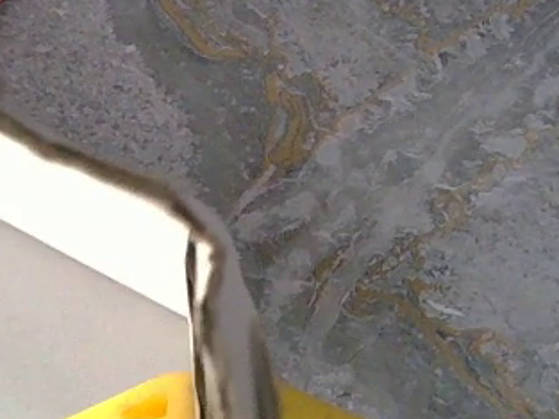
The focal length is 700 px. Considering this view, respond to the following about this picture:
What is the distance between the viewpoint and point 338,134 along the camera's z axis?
21.0 centimetres

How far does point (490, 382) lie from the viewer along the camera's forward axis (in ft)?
0.685

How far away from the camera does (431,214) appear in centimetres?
20.9

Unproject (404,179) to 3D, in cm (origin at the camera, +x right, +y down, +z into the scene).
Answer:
(3.6, -0.9, 20.9)

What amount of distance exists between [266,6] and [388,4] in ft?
0.119

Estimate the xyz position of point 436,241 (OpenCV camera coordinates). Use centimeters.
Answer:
(4.4, 0.9, 20.9)

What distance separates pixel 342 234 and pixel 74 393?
96 mm

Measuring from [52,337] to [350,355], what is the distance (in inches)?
3.59

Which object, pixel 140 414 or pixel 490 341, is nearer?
pixel 140 414

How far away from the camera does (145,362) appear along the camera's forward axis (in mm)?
213

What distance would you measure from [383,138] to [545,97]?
46 mm

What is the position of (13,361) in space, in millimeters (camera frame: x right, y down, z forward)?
(-84, 48, 216)

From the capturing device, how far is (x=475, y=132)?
20.7cm

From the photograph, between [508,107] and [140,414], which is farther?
[508,107]

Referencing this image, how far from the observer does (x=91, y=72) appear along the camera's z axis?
21.6 centimetres

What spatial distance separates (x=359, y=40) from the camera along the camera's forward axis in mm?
209

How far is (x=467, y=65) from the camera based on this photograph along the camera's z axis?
20.6 centimetres

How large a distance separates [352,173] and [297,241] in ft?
0.085

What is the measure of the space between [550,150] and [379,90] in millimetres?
50

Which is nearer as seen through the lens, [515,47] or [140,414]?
[140,414]

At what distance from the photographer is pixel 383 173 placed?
8.24 inches
